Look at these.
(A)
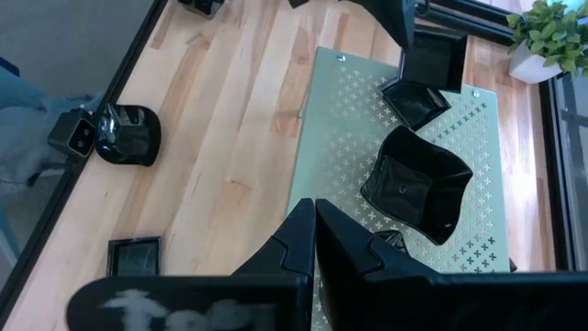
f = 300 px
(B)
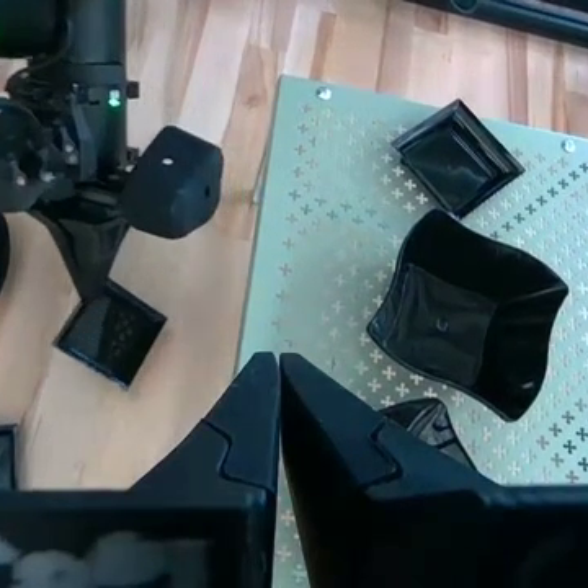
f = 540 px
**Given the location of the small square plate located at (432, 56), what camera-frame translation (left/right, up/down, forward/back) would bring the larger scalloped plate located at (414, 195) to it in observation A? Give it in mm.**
right by 15, up by 137 and back by 7

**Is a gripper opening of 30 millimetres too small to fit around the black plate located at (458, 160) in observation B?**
yep

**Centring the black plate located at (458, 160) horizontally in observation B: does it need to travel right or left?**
left

